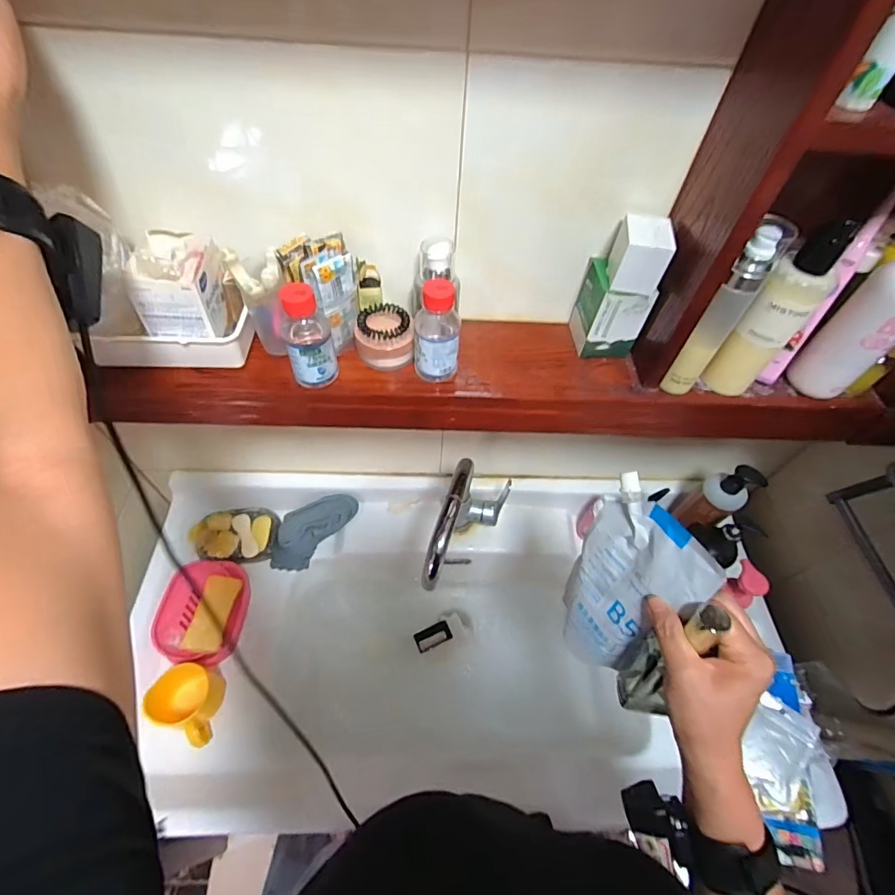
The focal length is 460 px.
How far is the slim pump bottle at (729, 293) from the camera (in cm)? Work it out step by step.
Opposite edges: (784, 219), (666, 393)
Real size ≈ 19.0 cm
Apparent size = √((784 − 666)² + (393 − 219)²) = 210 px
Distance = focal length × real size / apparent size = 460 × 19.0 / 210 = 41.6 cm
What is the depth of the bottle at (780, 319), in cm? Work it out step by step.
Opposite edges: (848, 220), (715, 393)
Real size ≈ 20.1 cm
Apparent size = √((848 − 715)² + (393 − 220)²) = 218 px
Distance = focal length × real size / apparent size = 460 × 20.1 / 218 = 42.4 cm
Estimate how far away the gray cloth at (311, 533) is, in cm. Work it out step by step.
Opposite edges: (345, 493), (274, 569)
Real size ≈ 17.8 cm
Apparent size = √((345 − 274)² + (569 − 493)²) = 104 px
Distance = focal length × real size / apparent size = 460 × 17.8 / 104 = 78.7 cm
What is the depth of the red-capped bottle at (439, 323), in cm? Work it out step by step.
Opposite edges: (437, 278), (437, 382)
Real size ≈ 10.2 cm
Apparent size = 382 − 278 = 104 px
Distance = focal length × real size / apparent size = 460 × 10.2 / 104 = 45.1 cm
